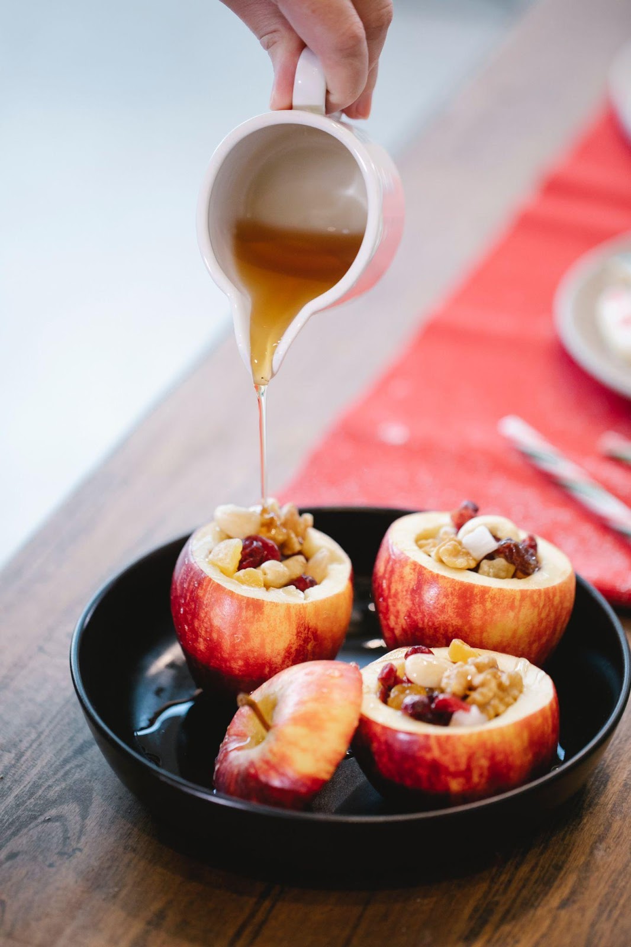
Quick one: depth of the white ceramic pitcher at pixel (x=299, y=197)? 61.8 centimeters
Depth order question: does point (x=583, y=509) come after the walnut piece at pixel (x=483, y=685) going away from the camera? (Y/N) Y
Could you estimate how far the white nut at pixel (x=492, y=525) is from the camera? 60.8 centimeters
Tell me the distance from the camera to point (x=166, y=722). 59.1 centimeters
How much distance separates the camera from point (x=73, y=753)? 59.3 centimeters
For this image, determine the depth of point (x=401, y=700). 54.1 centimeters
